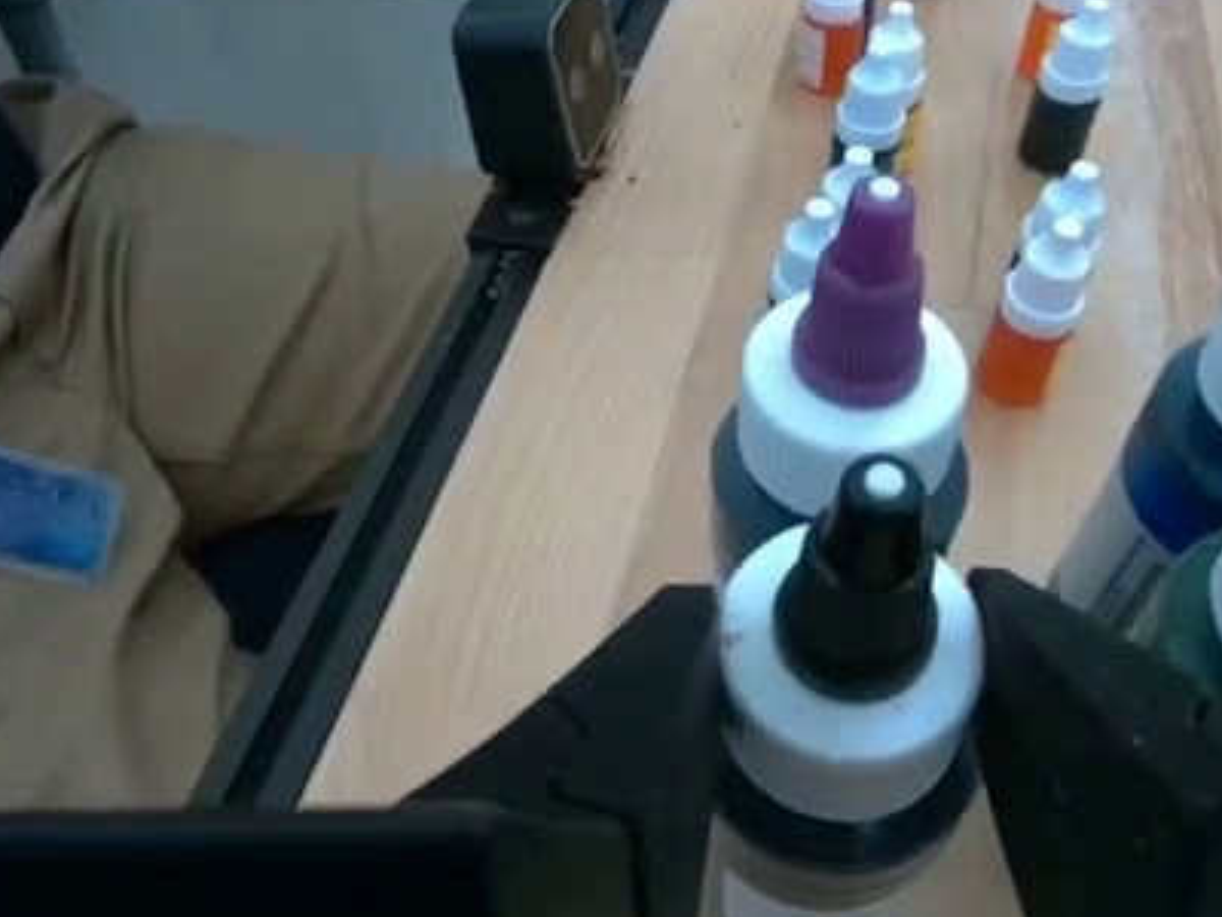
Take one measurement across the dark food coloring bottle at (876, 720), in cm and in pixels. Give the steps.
Actual size ≈ 2.1 cm
Endpoints: (730, 712), (964, 726)
Apparent size = sqrt((964 - 730)^2 + (726 - 712)^2) = 234 px
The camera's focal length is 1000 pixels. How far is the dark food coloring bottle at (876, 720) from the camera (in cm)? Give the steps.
Depth = focal length * actual size / apparent size = 1000 * 2.1 / 234 = 9.0 cm
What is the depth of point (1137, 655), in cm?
8.1
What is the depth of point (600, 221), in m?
0.27
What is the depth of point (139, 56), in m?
1.72
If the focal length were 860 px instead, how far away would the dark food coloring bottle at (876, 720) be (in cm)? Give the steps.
Depth = focal length * actual size / apparent size = 860 * 2.1 / 234 = 7.7 cm
